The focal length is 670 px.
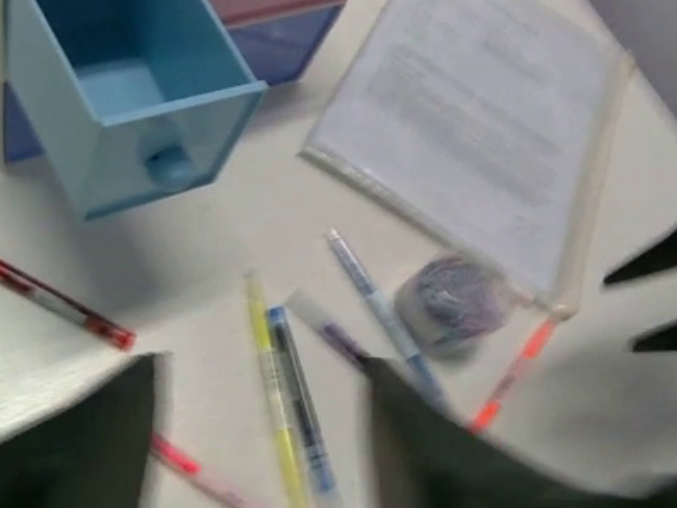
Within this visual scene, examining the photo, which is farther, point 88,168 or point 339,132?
point 339,132

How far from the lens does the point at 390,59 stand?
0.560 metres

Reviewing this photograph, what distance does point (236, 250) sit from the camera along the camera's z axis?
419 mm

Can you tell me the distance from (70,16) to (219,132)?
0.117 metres

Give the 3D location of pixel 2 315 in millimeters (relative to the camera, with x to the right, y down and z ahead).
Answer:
(-177, 32, 339)

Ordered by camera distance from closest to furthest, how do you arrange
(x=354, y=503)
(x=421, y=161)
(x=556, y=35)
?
(x=354, y=503)
(x=421, y=161)
(x=556, y=35)

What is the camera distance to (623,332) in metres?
0.535

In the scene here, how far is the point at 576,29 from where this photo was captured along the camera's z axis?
0.698 meters

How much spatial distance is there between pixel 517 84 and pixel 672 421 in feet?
1.010

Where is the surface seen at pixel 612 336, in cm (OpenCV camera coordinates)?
(21.0, 6.4, 52.8)

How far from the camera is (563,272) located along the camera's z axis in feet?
1.746

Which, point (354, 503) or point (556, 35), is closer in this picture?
point (354, 503)

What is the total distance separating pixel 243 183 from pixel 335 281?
8.8 centimetres

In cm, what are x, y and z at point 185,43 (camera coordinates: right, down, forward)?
(-7.1, -9.7, 31.1)

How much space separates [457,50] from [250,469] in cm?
40.9

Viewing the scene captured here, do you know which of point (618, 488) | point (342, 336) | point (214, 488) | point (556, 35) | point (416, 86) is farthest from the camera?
point (556, 35)

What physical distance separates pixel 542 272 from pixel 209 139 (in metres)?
0.320

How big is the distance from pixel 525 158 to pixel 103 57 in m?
0.363

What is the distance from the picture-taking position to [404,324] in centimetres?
44.2

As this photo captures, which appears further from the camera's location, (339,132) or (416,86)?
(416,86)

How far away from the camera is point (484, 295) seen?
42.9 centimetres

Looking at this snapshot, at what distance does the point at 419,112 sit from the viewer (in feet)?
1.788

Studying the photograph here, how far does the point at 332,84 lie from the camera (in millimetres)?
522
